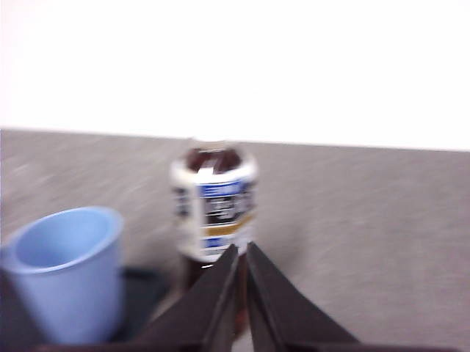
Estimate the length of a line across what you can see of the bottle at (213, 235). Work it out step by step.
True span ~ 5.6 cm
Edges: (181, 233), (251, 238)
Apparent span = sqrt((251 - 181)**2 + (238 - 233)**2) = 70 px
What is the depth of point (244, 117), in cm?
71.2
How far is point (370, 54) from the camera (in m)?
0.613
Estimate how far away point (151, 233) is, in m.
0.449
